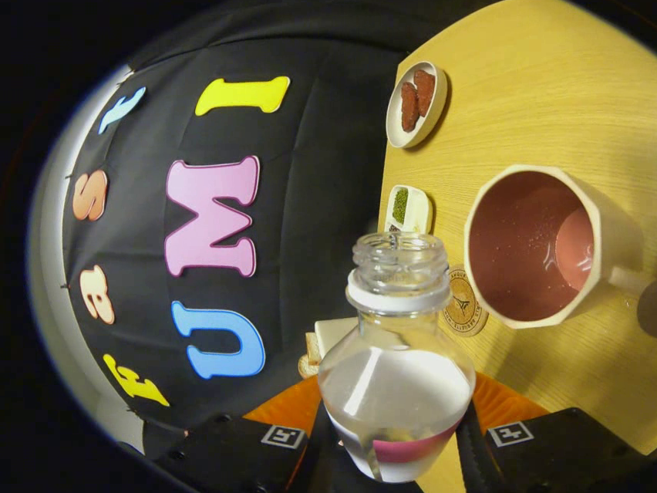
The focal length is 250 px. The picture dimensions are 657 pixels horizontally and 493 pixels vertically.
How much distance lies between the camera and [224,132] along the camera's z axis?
622mm

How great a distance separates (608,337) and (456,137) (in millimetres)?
339

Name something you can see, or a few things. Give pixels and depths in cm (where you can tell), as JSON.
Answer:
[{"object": "wooden table", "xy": [594, 93]}, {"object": "small white block", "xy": [328, 336], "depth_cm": 42.6}, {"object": "round cork coaster", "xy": [465, 303], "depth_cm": 26.4}, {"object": "cream cup", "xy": [547, 244], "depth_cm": 12.6}]

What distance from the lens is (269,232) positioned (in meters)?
0.671

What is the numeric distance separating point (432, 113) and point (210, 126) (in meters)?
0.626

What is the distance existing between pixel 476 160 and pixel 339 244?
0.470m

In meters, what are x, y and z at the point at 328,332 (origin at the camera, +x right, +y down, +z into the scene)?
(-0.006, 0.178, 0.437)

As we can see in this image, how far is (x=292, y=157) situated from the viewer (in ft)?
2.136

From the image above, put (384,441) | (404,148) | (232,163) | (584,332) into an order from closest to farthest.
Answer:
(384,441) < (584,332) < (404,148) < (232,163)

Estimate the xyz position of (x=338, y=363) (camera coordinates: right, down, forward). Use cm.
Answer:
(0.1, 5.2, 8.9)

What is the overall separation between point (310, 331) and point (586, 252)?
714mm

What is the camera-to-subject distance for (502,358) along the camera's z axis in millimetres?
192

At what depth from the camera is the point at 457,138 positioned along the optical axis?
11.69 inches

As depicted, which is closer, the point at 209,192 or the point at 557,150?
the point at 557,150

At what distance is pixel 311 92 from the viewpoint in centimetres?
62.7

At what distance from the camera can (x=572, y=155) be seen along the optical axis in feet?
0.389

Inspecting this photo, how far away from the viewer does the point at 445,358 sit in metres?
0.075
